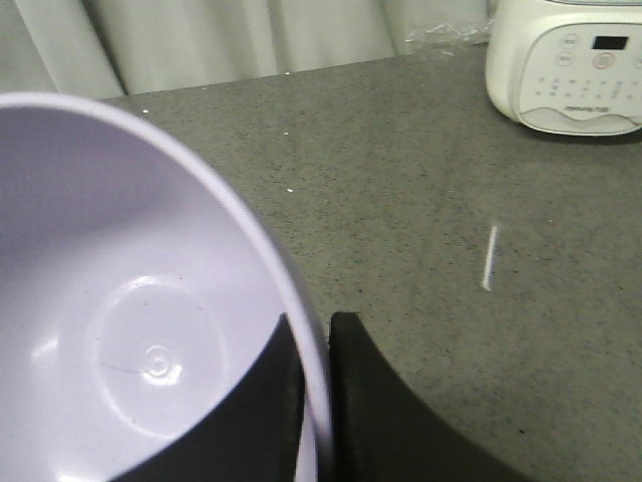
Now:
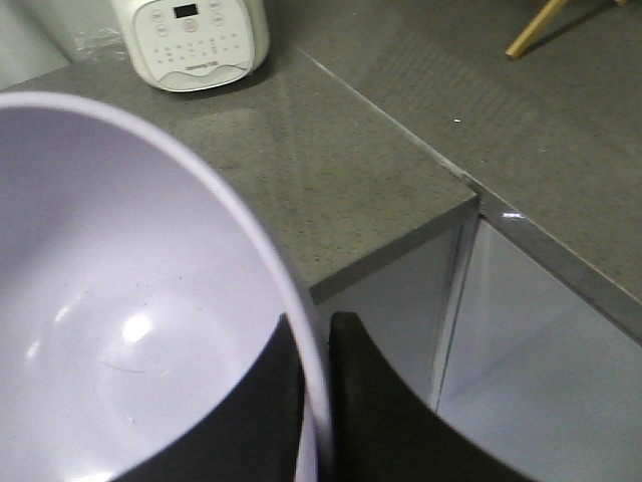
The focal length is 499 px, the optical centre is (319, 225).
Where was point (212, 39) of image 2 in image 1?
[620, 82]
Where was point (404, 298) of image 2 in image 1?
out of view
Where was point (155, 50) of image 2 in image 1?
[541, 79]
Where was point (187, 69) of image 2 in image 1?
[565, 109]
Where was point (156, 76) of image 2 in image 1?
[522, 108]
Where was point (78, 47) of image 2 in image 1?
[407, 39]
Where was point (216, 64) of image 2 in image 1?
[605, 111]
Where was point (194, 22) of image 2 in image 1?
[611, 58]
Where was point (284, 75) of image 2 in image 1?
out of view
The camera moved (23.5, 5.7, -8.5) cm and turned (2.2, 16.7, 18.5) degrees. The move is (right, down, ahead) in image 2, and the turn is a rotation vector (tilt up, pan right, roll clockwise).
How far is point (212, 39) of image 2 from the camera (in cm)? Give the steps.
In image 1: (620, 82)
Lens distortion: small
With the camera's turn undone = (620, 82) rotated by (-2.2, -16.7, -18.5) degrees = (398, 60)
Parallax in x = 398 - 212 = 186 px
Pixels from centre = 398 - 319 = 79 px
Depth = (focal length * move right - pixels from centre * move ahead) / parallax = (499 * 23.5 - 79 * (-8.5)) / 186 = (11726.5 - (-671.5)) / 186 = 12398 / 186 = 66.7 cm
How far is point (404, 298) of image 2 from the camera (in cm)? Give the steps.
In image 1: out of view, so can't triangulate
Estimated depth ≈ 63.8 cm
